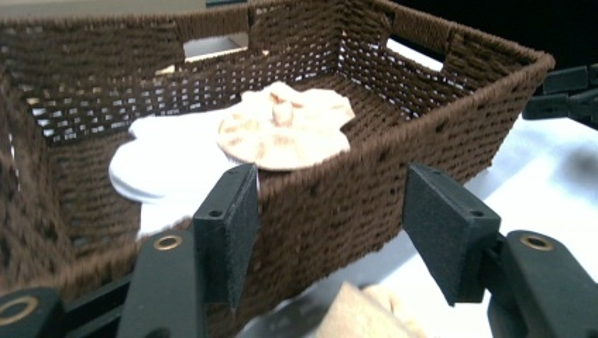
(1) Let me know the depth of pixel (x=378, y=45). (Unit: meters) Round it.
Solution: 0.39 meters.
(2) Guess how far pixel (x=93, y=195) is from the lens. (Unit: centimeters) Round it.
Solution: 26 centimeters.
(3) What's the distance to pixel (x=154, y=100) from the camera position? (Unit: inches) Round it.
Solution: 13 inches.
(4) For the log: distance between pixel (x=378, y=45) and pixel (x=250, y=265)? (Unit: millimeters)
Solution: 337 millimeters.
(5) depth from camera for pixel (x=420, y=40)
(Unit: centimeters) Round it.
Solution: 34 centimeters.
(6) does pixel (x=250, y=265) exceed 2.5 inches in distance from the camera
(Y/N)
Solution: Y.
